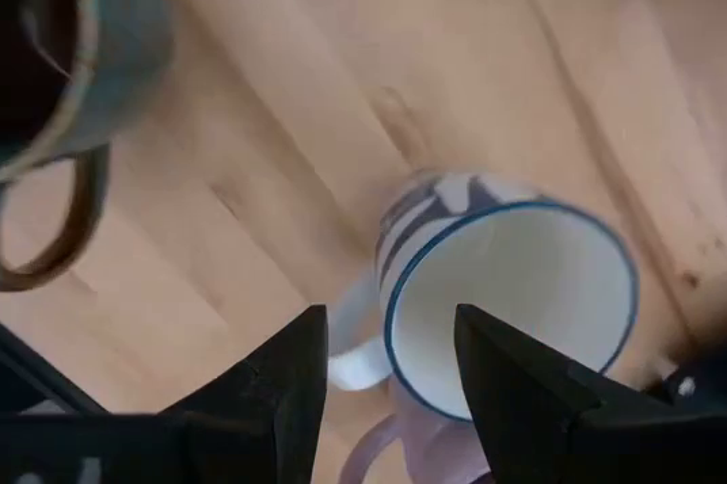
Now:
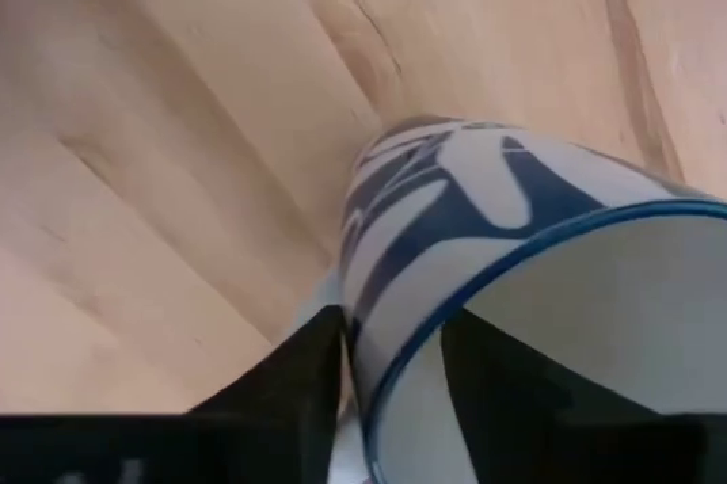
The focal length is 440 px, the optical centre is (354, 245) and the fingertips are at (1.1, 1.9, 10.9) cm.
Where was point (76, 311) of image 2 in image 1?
[206, 304]
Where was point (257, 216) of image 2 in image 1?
[326, 236]
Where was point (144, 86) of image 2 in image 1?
[263, 153]
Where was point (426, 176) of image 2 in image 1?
[426, 196]
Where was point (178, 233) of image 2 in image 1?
[275, 249]
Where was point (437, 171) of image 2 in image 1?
[432, 193]
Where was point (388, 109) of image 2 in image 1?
[417, 163]
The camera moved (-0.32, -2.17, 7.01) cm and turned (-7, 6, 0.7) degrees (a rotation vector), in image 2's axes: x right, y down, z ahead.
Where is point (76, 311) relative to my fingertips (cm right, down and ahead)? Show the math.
Same point in image 1: (206, 304)
Lens distortion: small
Without the rotation = (206, 304) rotated by (7, -6, -0.7) degrees = (155, 253)
Parallax in x = 155 - 76 = 79 px
Pixels from centre = 155 - 354 = -199 px
Depth = (focal length * move right - pixels from centre * move ahead) / parallax = (440 * (-0.32) - (-199) * 7.01) / 79 = (-140.8 - (-1394.99)) / 79 = 1254.19 / 79 = 15.9 cm
Right of the camera = (x - centre x) * depth / focal length = (76 - 354) * 15.9 / 440 = -10.0 cm
Down from the camera = (y - centre y) * depth / focal length = (311 - 245) * 15.9 / 440 = 2.4 cm
Offset = (right, down, depth) - fingertips = (-10.0, 2.4, 15.9) - (1.1, 1.9, 10.9) = (-11.1, 0.5, 5.0) cm
Would closing now pinch that exact spot? no
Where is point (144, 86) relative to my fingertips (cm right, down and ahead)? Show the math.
Same point in image 1: (263, 153)
Lens distortion: small
Without the rotation = (263, 153) rotated by (7, -6, -0.7) degrees = (208, 93)
Parallax in x = 208 - 144 = 64 px
Pixels from centre = 208 - 354 = -146 px
Depth = (focal length * move right - pixels from centre * move ahead) / parallax = (440 * (-0.32) - (-146) * 7.01) / 64 = (-140.8 - (-1023.46)) / 64 = 882.66 / 64 = 13.8 cm
Right of the camera = (x - centre x) * depth / focal length = (144 - 354) * 13.8 / 440 = -6.6 cm
Down from the camera = (y - centre y) * depth / focal length = (86 - 245) * 13.8 / 440 = -5.0 cm
Offset = (right, down, depth) - fingertips = (-6.6, -5.0, 13.8) - (1.1, 1.9, 10.9) = (-7.7, -6.9, 2.9) cm
Would closing now pinch that exact spot? no
